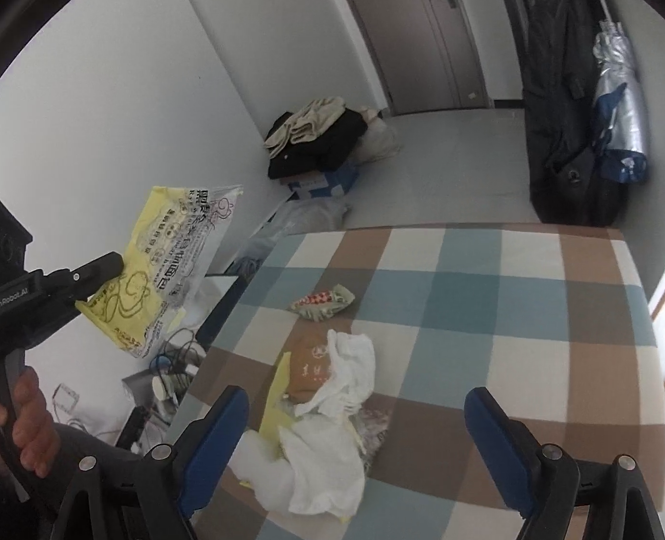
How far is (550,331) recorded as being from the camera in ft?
0.585

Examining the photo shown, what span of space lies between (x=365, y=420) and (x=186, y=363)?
800 millimetres

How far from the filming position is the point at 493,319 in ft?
0.687

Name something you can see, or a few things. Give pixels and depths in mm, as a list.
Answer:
- small checked wrapper [325,302]: 275 mm
- brown wrapper [310,370]: 231 mm
- dark backpack [567,118]: 272 mm

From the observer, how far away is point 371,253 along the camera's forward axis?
0.327 meters

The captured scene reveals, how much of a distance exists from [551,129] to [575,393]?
369 mm

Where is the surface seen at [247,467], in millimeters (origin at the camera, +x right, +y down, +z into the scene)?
(-64, 137, 169)

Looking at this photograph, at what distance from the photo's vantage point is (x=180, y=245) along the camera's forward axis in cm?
17.7

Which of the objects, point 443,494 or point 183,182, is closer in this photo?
point 443,494

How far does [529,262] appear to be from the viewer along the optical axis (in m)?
0.230

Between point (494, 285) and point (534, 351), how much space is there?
0.238ft

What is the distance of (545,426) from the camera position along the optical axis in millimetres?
134

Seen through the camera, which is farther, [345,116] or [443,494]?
[345,116]

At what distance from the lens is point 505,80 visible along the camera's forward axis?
1.634 meters

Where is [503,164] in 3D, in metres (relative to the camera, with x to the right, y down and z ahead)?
(0.784, -0.524, 1.168)

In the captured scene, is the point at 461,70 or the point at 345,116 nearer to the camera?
the point at 345,116

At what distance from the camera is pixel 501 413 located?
0.078m

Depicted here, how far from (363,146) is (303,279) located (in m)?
1.362
